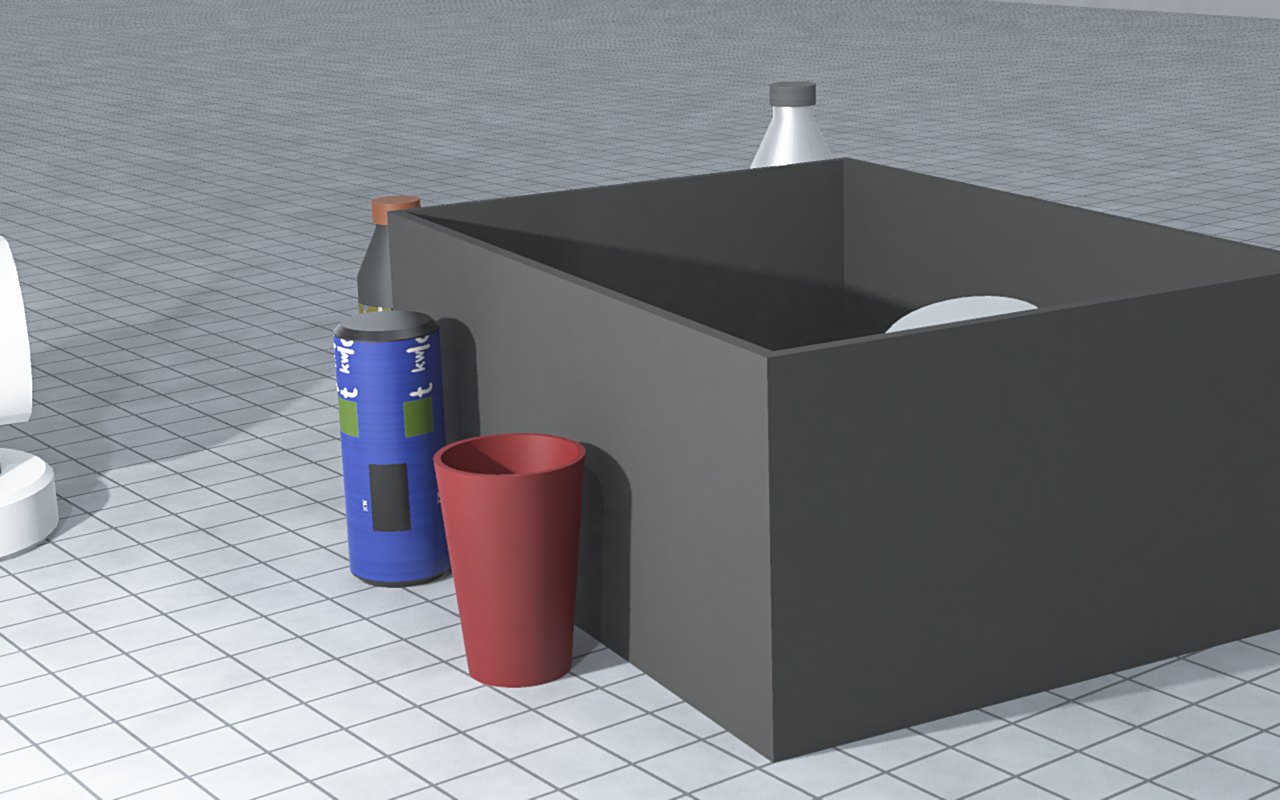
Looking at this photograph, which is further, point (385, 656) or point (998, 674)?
point (385, 656)

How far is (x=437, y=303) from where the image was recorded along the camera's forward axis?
111.1 cm

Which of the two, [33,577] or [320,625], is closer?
[320,625]

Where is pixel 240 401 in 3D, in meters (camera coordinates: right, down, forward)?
(-0.272, 0.001, 1.437)

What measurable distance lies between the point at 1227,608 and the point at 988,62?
2390 millimetres

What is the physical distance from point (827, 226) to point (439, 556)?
354 mm

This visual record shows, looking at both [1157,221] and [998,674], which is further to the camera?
[1157,221]

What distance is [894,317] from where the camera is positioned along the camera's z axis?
125.7 centimetres

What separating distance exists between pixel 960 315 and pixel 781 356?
0.211 metres

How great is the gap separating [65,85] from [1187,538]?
2730 mm

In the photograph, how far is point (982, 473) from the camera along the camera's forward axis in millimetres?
877

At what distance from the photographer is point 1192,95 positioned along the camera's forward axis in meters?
2.809

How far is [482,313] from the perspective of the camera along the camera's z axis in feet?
3.473

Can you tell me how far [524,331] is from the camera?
3.333 ft

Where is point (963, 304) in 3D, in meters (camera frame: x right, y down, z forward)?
(0.155, -0.046, 1.013)

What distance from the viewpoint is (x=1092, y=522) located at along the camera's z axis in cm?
91.2

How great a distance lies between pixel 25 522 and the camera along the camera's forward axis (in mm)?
1138

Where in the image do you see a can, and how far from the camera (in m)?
[392,446], 1.049 m
